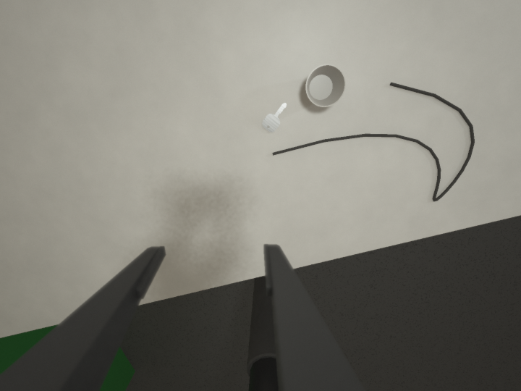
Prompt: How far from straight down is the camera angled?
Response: 20 deg

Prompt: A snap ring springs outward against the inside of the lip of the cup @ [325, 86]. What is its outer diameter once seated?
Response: 46 mm

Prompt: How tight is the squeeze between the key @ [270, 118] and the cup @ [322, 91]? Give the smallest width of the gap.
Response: 32 mm

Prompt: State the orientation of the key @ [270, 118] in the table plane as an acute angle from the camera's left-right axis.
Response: 53 deg

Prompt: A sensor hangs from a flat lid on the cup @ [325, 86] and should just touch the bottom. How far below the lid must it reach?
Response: 32 mm

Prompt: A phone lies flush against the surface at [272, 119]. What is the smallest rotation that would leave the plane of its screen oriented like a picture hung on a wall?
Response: 89 deg

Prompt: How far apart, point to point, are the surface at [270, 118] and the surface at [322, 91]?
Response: 77 mm

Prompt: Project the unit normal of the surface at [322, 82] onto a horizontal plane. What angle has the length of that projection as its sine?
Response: 0 deg

